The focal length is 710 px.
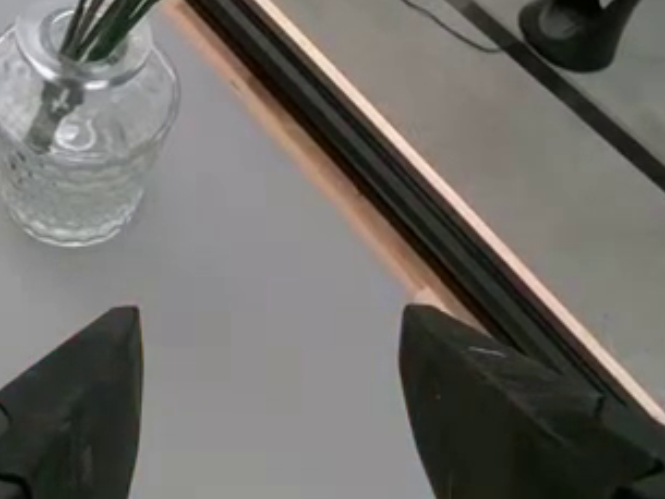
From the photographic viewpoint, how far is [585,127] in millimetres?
1955

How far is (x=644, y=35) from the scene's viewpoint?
2.259 m

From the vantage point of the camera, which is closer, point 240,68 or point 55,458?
point 55,458

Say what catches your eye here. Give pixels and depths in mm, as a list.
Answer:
- vase [75, 127]: 229 mm

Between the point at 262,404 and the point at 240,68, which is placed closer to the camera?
the point at 262,404

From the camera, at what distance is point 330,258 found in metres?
0.337

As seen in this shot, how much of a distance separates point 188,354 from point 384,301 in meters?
0.097

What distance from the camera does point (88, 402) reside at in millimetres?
69

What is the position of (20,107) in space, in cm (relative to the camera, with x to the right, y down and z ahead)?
(-10.7, -4.9, 22.7)

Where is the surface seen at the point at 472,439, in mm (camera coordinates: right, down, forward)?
(16, 22, 86)

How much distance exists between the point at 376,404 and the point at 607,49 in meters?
2.016

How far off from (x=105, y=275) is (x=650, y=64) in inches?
87.03

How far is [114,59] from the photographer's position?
8.90 inches

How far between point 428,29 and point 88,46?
186.1 cm

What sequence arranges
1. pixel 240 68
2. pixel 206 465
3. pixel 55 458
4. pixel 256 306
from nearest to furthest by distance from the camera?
pixel 55 458
pixel 206 465
pixel 256 306
pixel 240 68

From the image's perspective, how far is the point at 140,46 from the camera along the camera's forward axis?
23.2cm

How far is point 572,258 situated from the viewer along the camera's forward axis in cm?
170.1

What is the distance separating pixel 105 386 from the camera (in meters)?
0.075
